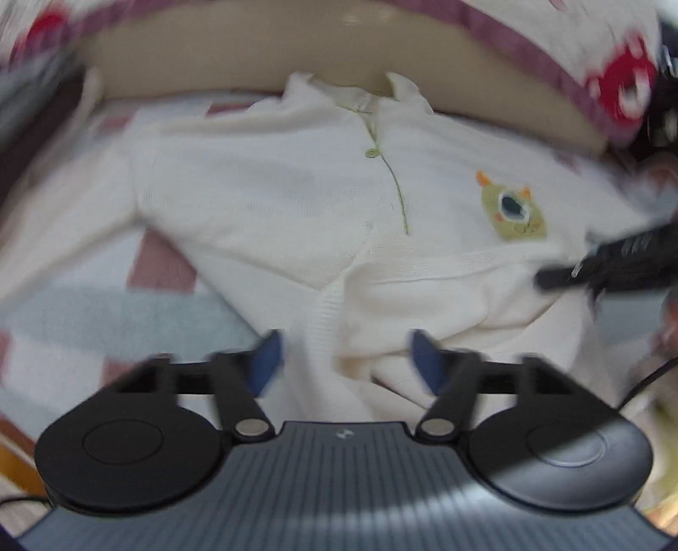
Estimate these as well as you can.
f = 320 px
is the point at (148, 251) more distant from the lens than the point at (339, 143)
(yes/no)
No
dist the point at (477, 23) to the point at (339, 143)? Round it.
That's roughly 0.31 meters.
Estimate how far from the lens the point at (310, 213) is. Round it.
Looks like 0.29 meters.
What's the distance to the point at (301, 181) from the camera position? Round it.
0.31 meters from the camera.
Please report the distance between the lens and the point at (477, 23). Round it.
Roughly 0.35 meters.
Estimate the distance from the camera to the point at (613, 224). Round it.
The point at (613, 224) sits about 0.37 meters away.
